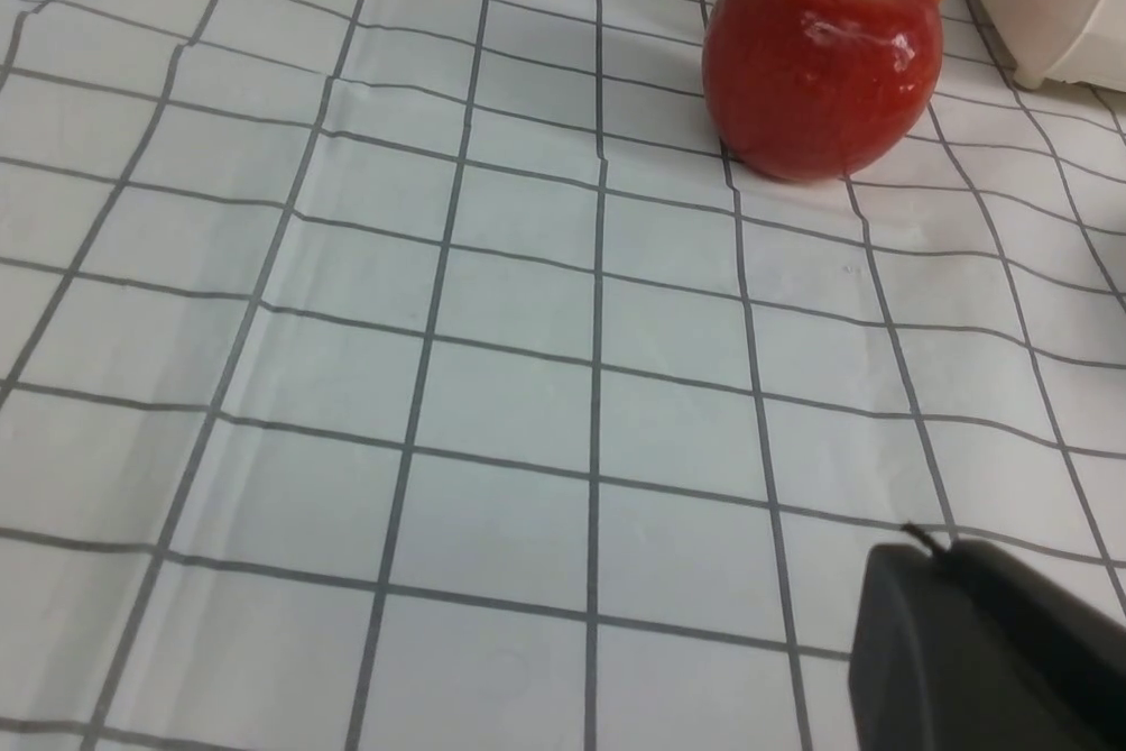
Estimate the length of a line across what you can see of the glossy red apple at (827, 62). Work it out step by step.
Physical size ~ 7.0 cm
Opposite edges: (702, 62), (942, 62)
Apparent size = 942 - 702 = 240 px
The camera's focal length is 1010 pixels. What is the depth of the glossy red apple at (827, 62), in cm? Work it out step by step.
Depth = focal length * physical size / apparent size = 1010 * 7.0 / 240 = 29.5 cm
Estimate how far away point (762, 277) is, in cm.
30.0
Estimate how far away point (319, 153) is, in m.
0.291
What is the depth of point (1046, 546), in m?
0.253
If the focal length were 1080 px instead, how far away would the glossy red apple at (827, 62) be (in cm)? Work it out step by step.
Depth = focal length * physical size / apparent size = 1080 * 7.0 / 240 = 31.5 cm
